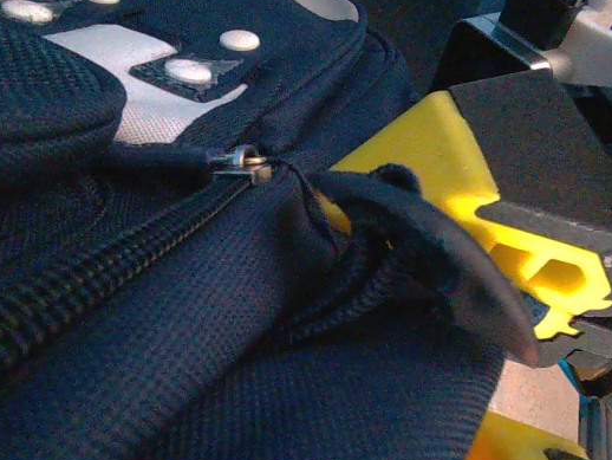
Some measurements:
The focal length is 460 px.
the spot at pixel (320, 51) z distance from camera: 18.1 cm
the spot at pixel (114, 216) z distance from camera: 9.6 cm
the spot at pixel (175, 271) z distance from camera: 7.4 cm
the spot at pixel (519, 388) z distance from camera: 48.7 cm
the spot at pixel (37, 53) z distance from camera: 9.2 cm
